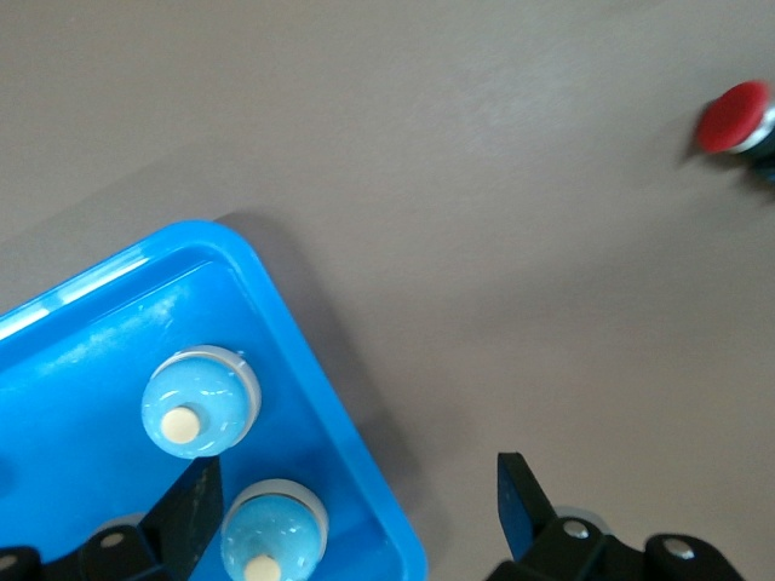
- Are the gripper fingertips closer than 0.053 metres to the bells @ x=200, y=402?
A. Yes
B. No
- B
